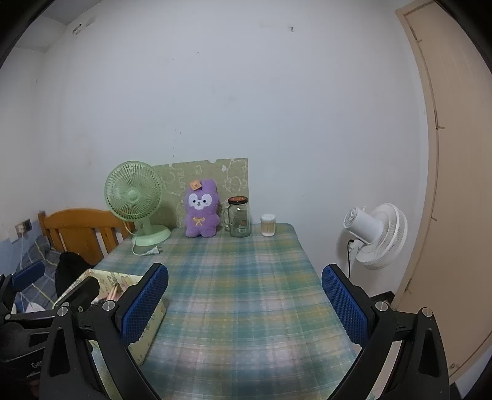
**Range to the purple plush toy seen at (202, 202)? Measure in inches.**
27.4

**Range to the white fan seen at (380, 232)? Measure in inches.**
23.7

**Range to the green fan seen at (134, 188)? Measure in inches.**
21.6

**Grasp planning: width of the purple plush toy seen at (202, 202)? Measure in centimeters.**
12.1

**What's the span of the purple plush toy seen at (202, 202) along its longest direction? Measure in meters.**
0.184

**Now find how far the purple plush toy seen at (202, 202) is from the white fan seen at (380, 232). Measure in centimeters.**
70.5

